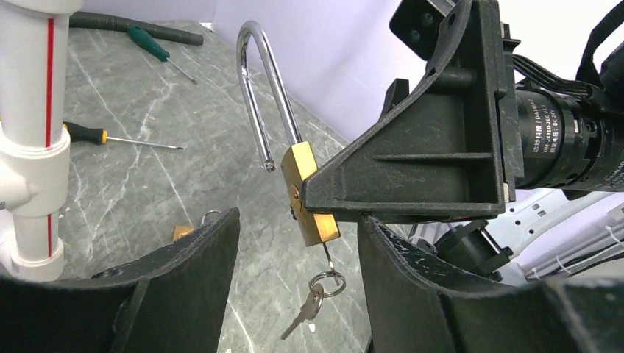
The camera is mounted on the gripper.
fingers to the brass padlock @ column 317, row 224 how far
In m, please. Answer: Around 0.016 m.
